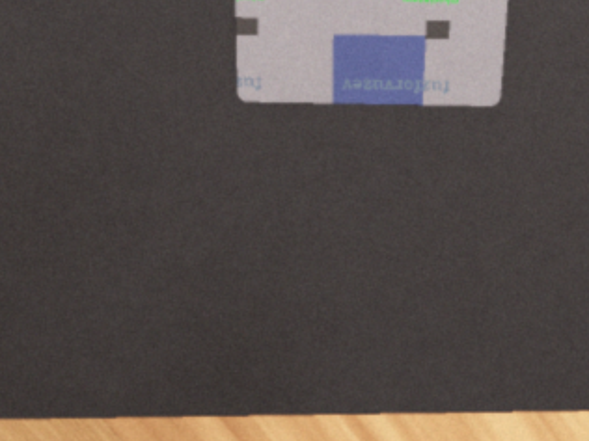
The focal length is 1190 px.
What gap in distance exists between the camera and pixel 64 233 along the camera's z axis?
1.372ft

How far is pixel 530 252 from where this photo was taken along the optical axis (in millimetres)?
412

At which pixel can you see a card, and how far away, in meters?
(371, 17), 0.385 meters

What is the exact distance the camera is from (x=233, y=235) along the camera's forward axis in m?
0.415

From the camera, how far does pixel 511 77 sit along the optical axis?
0.391 metres

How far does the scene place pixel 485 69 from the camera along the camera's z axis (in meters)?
0.390

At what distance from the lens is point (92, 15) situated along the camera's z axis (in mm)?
391

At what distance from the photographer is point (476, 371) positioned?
430 millimetres

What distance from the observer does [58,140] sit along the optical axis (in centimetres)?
40.6
